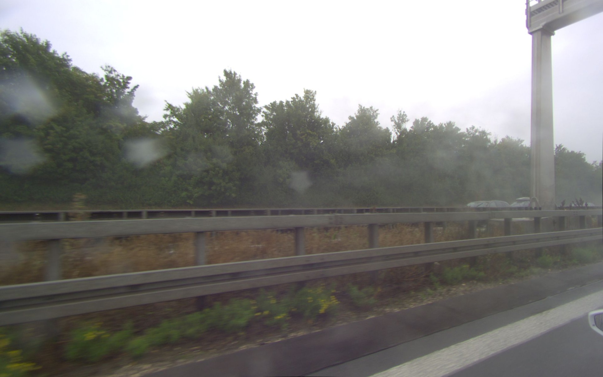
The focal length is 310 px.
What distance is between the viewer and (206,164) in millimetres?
26902

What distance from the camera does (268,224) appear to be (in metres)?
3.88

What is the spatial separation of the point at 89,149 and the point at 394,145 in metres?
34.7

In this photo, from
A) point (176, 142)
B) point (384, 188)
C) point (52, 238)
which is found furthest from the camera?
point (384, 188)

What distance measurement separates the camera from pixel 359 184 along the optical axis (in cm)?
3752

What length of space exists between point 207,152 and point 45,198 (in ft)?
38.8

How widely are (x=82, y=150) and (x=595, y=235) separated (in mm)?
28867

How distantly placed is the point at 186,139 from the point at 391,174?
25812mm

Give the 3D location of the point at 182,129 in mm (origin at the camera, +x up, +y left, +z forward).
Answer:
(5423, 11146, 28397)

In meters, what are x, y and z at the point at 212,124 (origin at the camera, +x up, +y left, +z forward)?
(6.31, 9.11, 30.77)

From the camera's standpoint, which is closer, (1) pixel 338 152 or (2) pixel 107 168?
(2) pixel 107 168

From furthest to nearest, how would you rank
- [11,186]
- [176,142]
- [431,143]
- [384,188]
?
1. [431,143]
2. [384,188]
3. [176,142]
4. [11,186]

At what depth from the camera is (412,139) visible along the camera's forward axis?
144 ft

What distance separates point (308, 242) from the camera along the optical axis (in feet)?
18.3

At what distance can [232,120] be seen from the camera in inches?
1206

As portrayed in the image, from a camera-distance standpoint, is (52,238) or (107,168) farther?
(107,168)

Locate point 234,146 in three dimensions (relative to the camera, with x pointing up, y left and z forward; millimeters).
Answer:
(4173, 6890, 30674)

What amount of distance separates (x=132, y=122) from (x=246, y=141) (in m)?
10.8

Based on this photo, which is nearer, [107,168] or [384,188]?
[107,168]

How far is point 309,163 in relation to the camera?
3408 centimetres

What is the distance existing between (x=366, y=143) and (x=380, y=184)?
5.37 m

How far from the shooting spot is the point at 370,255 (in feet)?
14.6

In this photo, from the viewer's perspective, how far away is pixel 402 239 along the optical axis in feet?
19.2
